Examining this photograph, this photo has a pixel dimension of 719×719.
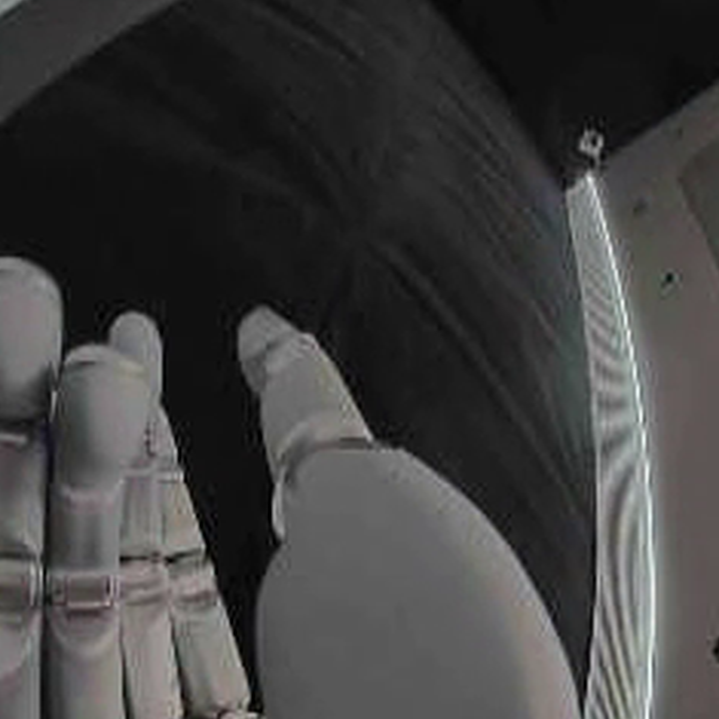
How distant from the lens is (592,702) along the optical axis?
1187 millimetres

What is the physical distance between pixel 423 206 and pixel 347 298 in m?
0.523

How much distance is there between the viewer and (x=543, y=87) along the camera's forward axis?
2713 millimetres

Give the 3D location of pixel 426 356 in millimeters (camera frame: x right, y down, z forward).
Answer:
(167, -9, 1039)

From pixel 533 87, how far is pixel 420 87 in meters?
1.645

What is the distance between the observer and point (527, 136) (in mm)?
2811

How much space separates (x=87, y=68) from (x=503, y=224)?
157.6 centimetres

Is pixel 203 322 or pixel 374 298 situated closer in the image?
pixel 203 322

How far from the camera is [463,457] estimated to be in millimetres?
1036

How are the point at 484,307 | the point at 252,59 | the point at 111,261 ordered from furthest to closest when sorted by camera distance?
the point at 484,307 → the point at 252,59 → the point at 111,261

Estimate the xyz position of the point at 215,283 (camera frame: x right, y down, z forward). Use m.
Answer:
(-0.233, -0.109, 0.661)

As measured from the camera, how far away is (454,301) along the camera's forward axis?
122.5 centimetres

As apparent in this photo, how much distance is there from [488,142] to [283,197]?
1553mm

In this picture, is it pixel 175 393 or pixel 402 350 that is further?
pixel 402 350

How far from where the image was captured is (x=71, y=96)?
1.836 feet

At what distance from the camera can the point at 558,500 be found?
139.9 cm

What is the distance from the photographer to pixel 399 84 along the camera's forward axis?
59.09 inches

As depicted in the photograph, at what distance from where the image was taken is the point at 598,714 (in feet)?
3.819

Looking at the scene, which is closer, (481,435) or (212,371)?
(212,371)

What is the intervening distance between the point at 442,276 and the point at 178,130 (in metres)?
0.778

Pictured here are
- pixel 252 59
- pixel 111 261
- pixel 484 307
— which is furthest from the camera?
pixel 484 307

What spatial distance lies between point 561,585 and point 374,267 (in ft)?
3.439

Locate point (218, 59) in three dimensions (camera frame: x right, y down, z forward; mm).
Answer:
(-287, -578, 859)
